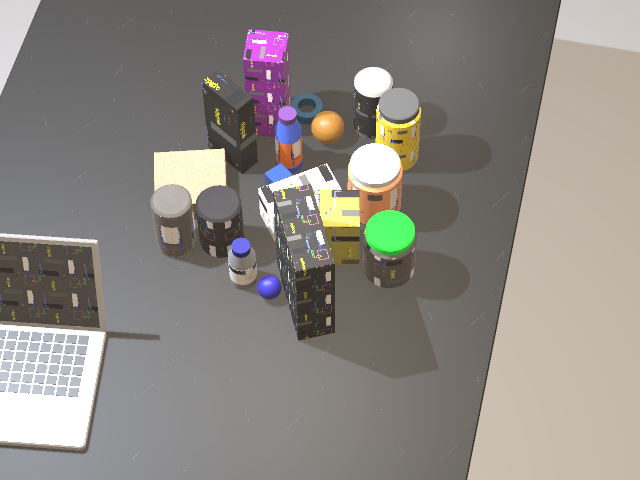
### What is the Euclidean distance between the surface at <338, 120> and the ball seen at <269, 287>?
0.35 metres.

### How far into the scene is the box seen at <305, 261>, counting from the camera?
2.54 metres.

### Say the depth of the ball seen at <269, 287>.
2.71 metres.

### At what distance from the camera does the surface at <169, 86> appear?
2.99 metres.

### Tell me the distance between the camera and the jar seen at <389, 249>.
2.66 metres.

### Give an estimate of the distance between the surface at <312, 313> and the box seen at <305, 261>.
0.13 metres.

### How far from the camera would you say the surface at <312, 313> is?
2.64 metres.

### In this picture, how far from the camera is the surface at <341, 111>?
2.95 metres.

